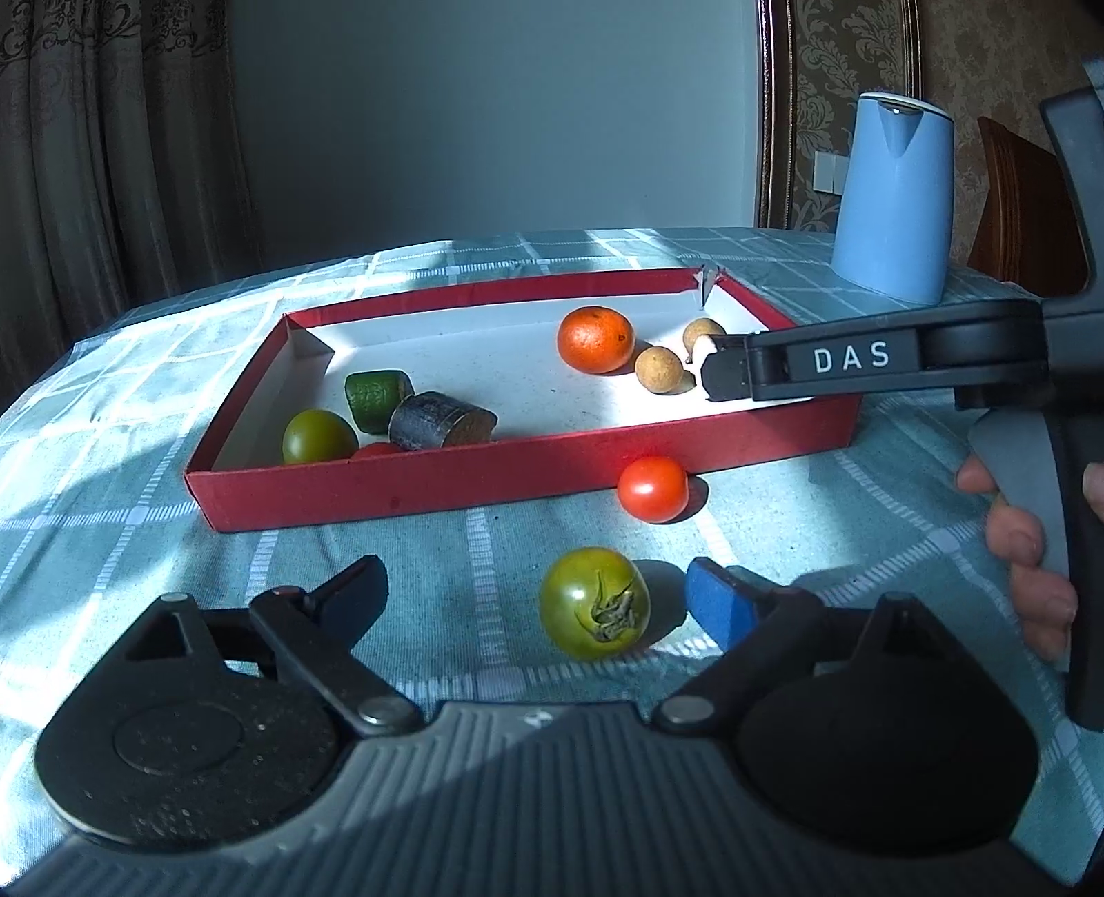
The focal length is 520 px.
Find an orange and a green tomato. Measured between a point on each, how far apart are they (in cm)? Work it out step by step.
Orange: at (595, 341), depth ≈ 28.1 cm
Green tomato: at (595, 605), depth ≈ 13.6 cm
Difference across the image ≈ 10.1 cm
Depth difference = 28.1 − 13.6 = 14.5 cm
Total distance = √(difference across the image² + depth difference²) = √(10.1² + 14.5²) = 17.7 cm
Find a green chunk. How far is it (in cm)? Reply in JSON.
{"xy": [373, 394], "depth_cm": 23.7}
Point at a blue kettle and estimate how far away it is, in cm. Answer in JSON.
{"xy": [898, 188], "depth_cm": 39.9}
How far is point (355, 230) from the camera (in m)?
1.13
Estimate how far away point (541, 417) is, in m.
0.26
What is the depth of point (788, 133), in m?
0.83
